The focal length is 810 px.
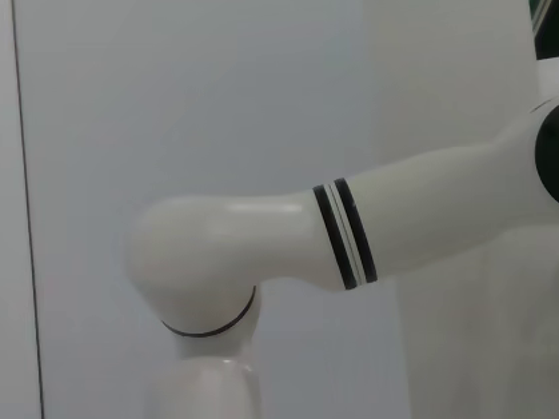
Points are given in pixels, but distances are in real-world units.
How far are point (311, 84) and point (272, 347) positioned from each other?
28.9cm

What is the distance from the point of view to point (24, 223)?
0.863 m

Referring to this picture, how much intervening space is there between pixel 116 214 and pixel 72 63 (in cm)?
17.6

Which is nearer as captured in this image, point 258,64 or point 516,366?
point 258,64

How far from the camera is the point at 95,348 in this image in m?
0.847

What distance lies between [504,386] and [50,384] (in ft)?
3.658

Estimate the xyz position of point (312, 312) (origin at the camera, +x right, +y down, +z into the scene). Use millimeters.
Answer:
(35, 109, 849)

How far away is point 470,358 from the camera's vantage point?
1.697 m

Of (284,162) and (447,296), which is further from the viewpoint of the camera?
(447,296)

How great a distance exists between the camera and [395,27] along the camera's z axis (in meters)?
2.016

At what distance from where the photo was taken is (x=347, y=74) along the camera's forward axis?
2.934 feet

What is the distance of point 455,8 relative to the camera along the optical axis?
1.998 meters

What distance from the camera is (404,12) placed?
2.021 metres

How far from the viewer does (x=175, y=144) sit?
885 mm

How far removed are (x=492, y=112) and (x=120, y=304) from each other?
4.314 ft

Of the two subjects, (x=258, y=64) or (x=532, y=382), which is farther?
(x=532, y=382)

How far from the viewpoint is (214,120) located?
0.888 meters

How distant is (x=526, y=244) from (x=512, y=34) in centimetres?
55.2

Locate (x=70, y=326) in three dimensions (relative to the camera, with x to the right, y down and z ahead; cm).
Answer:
(-21.6, 12.1, 85.2)

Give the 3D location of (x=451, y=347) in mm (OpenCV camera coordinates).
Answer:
(363, 292, 1703)

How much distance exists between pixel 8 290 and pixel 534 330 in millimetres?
1210
